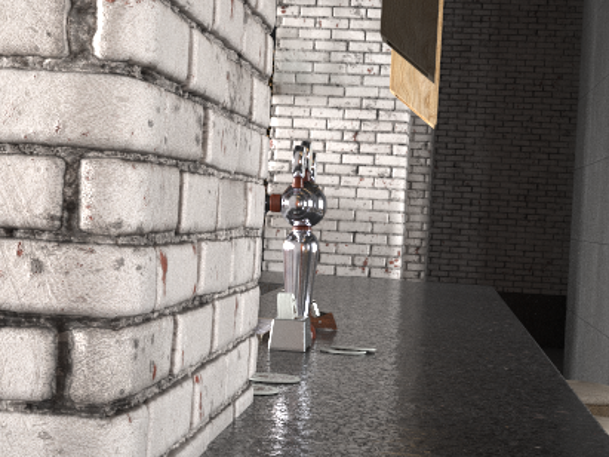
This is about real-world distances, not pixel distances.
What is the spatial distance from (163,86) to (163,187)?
89 mm

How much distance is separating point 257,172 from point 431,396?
0.48 metres

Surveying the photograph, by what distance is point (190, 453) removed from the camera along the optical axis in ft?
4.38

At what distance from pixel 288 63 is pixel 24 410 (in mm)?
7160

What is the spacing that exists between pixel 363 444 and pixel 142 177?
1.88 ft

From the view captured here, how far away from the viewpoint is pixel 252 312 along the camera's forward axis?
1757 mm

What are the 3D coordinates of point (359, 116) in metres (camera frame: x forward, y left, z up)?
(8.07, -0.33, 0.69)

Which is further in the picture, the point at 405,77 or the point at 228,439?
the point at 405,77

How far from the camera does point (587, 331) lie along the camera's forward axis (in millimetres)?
10272

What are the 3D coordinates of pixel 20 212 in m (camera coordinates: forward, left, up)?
(1.04, 0.23, 0.01)

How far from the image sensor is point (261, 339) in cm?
261

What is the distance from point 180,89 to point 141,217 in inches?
8.0

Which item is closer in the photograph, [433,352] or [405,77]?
[433,352]

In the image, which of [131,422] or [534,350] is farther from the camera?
[534,350]

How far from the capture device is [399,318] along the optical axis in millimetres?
3504

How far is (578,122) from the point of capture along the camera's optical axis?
38.8ft

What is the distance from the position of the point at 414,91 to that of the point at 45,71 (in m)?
2.63

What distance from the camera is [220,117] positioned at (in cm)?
140

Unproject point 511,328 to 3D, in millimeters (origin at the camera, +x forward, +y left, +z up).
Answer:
(3380, -527, -254)

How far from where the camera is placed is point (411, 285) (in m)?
5.27

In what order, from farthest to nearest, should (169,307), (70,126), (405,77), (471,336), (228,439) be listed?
(405,77) > (471,336) > (228,439) > (169,307) > (70,126)

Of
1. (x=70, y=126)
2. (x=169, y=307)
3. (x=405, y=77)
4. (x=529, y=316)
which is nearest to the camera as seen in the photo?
(x=70, y=126)

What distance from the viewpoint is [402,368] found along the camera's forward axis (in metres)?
2.33
